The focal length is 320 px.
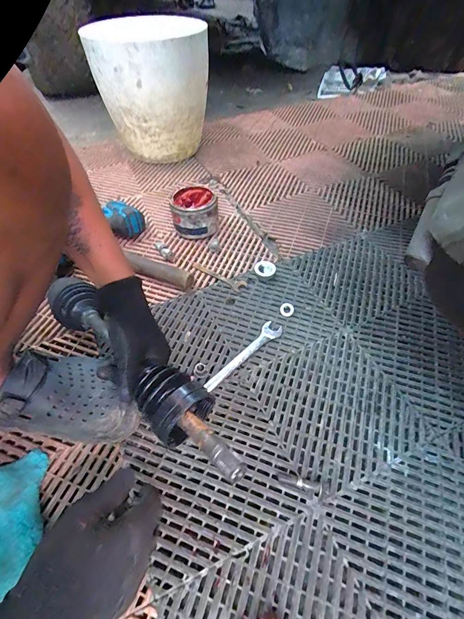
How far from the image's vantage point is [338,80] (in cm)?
137.0

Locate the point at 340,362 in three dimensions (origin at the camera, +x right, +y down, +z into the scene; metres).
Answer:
(0.176, 0.086, 0.515)

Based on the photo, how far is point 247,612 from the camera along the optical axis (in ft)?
1.092

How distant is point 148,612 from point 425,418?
416 mm

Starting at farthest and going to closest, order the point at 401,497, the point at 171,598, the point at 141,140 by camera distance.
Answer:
the point at 141,140 > the point at 401,497 > the point at 171,598

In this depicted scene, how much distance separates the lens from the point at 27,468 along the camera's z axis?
40.5 centimetres

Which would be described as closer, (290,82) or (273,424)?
(273,424)

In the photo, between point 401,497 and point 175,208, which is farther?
point 175,208

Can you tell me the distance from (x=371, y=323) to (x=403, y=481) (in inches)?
9.87

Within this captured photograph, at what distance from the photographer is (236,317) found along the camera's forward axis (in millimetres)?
575

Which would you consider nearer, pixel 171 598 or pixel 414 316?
pixel 171 598

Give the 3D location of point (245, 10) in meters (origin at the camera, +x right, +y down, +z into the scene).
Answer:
(0.091, -1.991, 2.112)

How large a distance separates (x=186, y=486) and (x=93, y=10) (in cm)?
147.3

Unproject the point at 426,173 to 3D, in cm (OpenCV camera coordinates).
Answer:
(48.4, -33.7, 78.6)

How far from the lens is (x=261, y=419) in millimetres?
454

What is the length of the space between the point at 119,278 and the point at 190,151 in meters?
0.727

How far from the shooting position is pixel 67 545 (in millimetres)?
231

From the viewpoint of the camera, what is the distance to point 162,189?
85.9cm

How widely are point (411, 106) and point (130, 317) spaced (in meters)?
1.403

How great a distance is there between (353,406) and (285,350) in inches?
5.19

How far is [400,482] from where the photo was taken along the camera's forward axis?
1.324 feet

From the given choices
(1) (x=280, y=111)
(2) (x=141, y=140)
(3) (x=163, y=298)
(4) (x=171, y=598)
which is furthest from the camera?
(1) (x=280, y=111)

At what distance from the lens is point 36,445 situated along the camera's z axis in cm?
44.4
